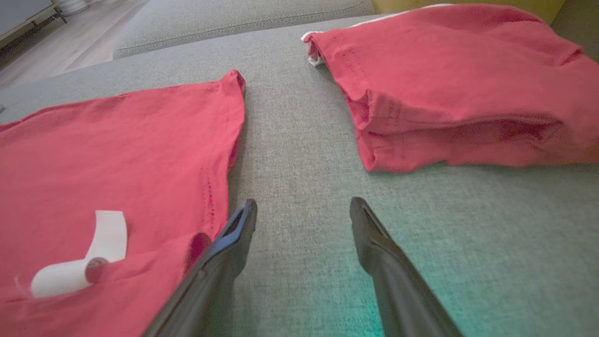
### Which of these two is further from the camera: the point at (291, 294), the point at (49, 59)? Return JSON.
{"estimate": "point at (49, 59)"}

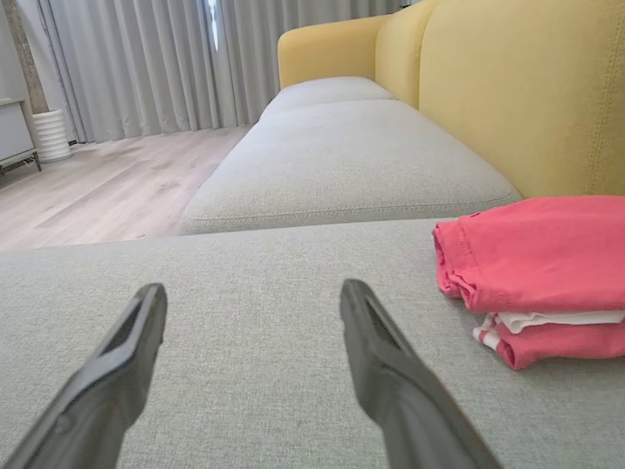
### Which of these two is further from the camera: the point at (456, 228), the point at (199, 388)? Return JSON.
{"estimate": "point at (456, 228)"}

